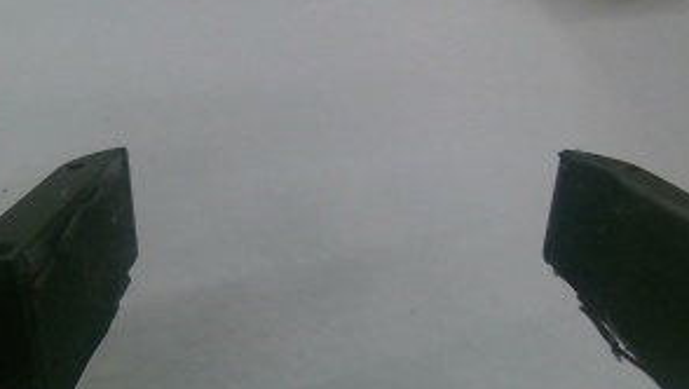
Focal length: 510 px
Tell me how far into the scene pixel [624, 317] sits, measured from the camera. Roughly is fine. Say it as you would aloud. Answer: Three inches.
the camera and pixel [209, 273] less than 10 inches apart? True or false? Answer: True.
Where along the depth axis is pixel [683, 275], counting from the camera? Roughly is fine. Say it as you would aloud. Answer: Three inches.
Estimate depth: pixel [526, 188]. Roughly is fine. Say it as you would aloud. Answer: Seven inches.
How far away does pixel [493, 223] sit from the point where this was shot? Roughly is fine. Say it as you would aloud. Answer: Six inches.
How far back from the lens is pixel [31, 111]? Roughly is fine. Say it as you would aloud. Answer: Five inches.
